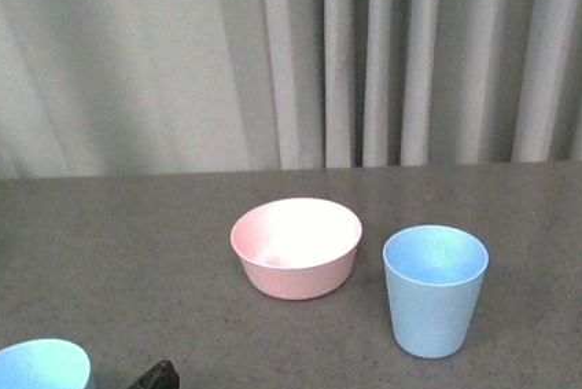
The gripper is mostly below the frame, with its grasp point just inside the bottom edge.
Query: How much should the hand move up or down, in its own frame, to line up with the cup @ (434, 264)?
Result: down: 16.5 cm
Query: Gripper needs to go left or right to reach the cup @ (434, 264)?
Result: right
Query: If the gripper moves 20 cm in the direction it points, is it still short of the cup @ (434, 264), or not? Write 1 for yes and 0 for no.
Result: 1
